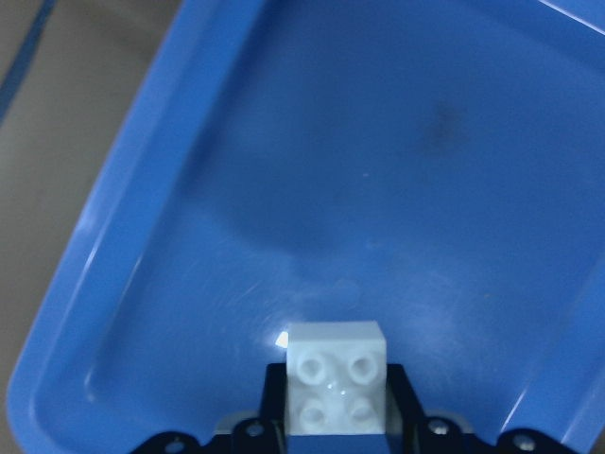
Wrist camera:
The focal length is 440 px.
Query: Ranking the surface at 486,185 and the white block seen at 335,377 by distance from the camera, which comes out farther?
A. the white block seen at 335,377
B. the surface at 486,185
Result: B.
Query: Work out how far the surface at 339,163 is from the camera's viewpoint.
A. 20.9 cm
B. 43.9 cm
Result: A.
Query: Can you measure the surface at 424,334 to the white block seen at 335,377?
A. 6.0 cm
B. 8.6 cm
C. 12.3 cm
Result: B.
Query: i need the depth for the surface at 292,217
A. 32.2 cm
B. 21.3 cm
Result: B.
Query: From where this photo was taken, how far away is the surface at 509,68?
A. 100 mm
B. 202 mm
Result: B.
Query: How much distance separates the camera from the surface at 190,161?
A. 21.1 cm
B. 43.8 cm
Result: A.
